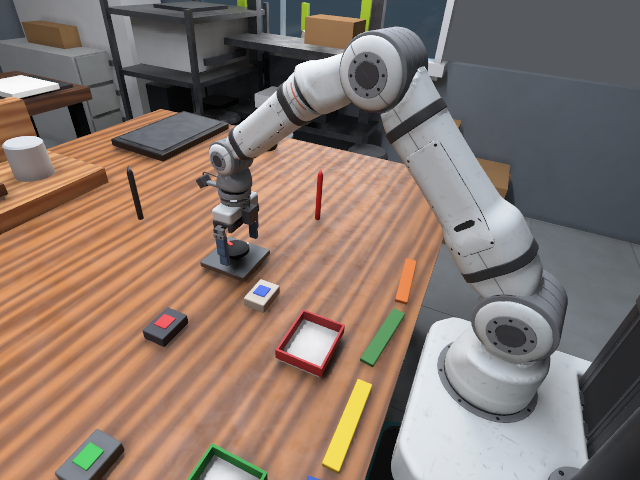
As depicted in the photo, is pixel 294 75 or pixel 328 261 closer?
pixel 294 75

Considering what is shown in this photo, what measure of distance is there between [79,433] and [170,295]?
30.8 centimetres

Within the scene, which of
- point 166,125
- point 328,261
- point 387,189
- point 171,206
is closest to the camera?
point 328,261

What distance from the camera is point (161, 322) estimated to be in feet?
2.438

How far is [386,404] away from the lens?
662mm

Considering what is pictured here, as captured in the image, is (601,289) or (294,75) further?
(601,289)

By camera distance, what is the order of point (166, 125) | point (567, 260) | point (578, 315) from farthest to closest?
point (567, 260) > point (578, 315) > point (166, 125)

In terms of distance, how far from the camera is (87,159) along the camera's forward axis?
1355 millimetres

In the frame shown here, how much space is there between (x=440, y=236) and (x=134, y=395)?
32.76 inches

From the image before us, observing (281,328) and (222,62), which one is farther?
(222,62)

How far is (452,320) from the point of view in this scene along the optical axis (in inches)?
30.58

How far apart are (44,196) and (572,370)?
51.28 inches

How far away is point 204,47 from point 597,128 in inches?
93.36

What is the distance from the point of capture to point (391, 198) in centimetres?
125.7

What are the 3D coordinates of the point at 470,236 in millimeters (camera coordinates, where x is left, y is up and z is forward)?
(-202, 5, 522)

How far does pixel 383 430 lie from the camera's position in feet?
3.675

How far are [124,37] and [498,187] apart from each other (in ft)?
9.106

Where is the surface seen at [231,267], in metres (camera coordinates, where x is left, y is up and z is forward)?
(0.204, -0.063, 0.894)

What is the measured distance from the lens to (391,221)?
1.142 metres

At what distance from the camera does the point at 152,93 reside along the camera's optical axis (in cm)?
254.7

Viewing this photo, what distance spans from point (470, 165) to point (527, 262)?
14.7cm

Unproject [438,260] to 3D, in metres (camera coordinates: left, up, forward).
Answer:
(-0.685, -0.119, 2.244)

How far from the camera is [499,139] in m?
2.528
